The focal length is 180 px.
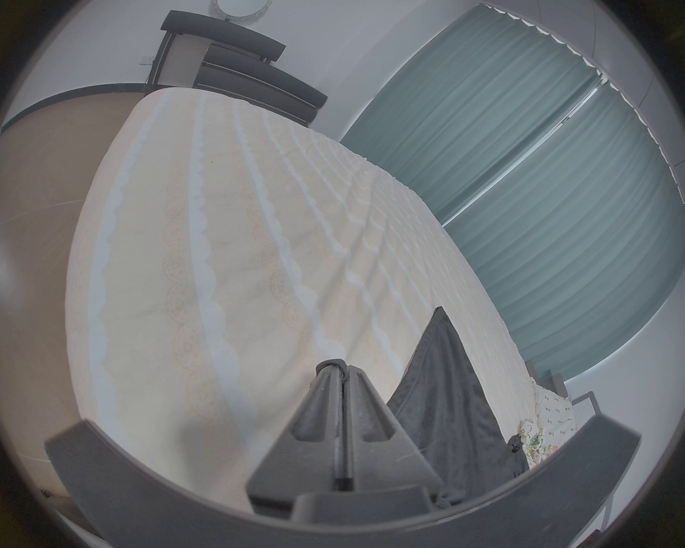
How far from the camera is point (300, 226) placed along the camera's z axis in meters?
0.212

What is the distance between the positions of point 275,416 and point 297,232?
17.4 cm

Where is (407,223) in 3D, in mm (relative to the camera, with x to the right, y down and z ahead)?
(202, -155, 538)

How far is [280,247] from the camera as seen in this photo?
0.174m

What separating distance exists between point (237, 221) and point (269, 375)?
0.446 feet

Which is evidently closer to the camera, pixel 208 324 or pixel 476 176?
pixel 208 324

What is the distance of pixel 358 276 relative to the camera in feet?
0.734

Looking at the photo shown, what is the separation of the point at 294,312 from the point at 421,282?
0.918 ft

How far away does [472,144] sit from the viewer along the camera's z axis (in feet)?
3.689

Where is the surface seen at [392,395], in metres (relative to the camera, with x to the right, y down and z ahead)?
(0.050, 0.118, 0.158)

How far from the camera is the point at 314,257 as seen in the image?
0.197 meters

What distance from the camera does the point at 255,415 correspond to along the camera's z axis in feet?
0.285

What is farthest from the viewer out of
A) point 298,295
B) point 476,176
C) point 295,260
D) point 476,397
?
point 476,176

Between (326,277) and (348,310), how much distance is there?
40 mm

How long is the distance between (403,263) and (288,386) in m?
0.288

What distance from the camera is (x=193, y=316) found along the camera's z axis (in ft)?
0.313

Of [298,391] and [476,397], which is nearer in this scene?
[298,391]

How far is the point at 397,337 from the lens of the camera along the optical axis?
0.210 m

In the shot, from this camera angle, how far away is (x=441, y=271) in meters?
0.490

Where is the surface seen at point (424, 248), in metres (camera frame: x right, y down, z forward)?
(0.229, -0.070, 0.489)

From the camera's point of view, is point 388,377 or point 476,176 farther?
point 476,176

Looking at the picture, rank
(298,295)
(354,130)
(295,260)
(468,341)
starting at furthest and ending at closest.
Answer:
(354,130) → (468,341) → (295,260) → (298,295)

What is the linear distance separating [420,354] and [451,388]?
0.250 feet
